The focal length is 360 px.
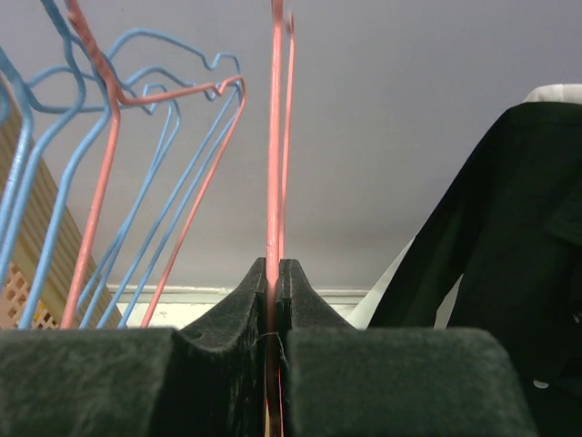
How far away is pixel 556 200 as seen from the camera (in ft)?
1.003

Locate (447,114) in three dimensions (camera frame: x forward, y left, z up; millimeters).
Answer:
(462, -202, 137)

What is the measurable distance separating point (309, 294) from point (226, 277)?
0.592 meters

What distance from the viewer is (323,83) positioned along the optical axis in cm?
44.2

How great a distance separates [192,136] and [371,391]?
1.638 ft

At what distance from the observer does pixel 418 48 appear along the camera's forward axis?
415mm

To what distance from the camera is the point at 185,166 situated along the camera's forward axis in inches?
20.51

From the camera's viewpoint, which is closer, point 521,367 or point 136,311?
point 521,367

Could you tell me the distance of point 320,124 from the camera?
476mm

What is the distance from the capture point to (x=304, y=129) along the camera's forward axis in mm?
481

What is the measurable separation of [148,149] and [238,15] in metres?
0.220

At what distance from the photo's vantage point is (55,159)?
51.6cm

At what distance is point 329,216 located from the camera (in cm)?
57.4

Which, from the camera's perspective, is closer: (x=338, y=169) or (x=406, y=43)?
(x=406, y=43)

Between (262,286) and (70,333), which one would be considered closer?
(70,333)

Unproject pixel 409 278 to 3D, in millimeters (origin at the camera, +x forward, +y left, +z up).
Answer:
(440, -144, -71)

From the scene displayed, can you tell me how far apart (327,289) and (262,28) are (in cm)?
45.7
